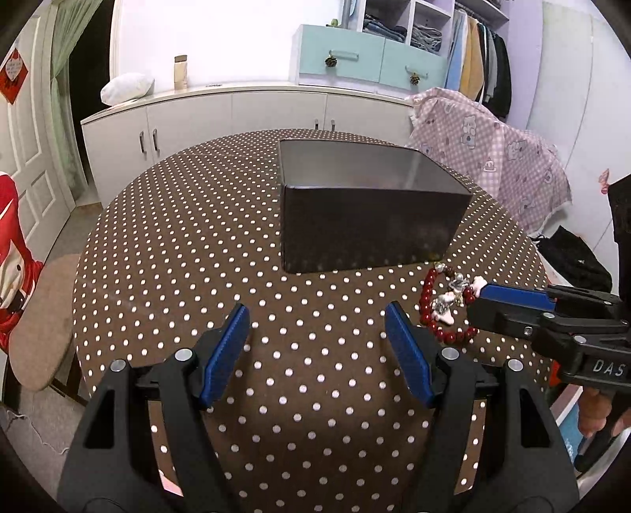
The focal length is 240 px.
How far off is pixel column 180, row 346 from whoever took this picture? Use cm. About 11.6 centimeters
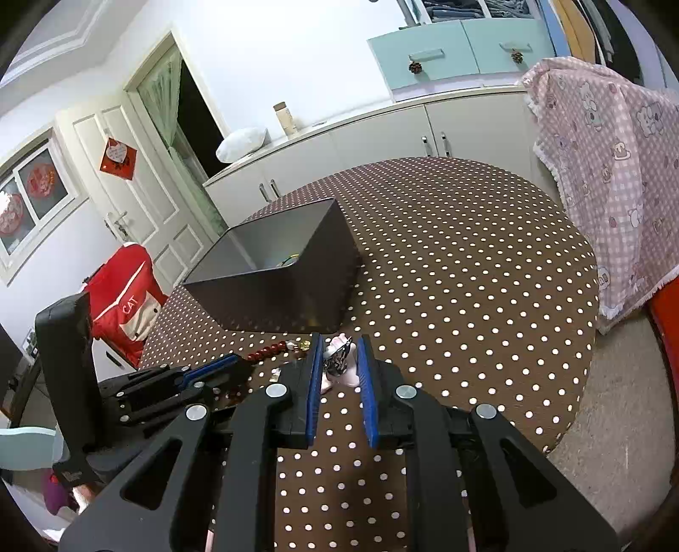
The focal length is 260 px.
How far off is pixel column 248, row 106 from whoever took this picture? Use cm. About 129.7 centimeters
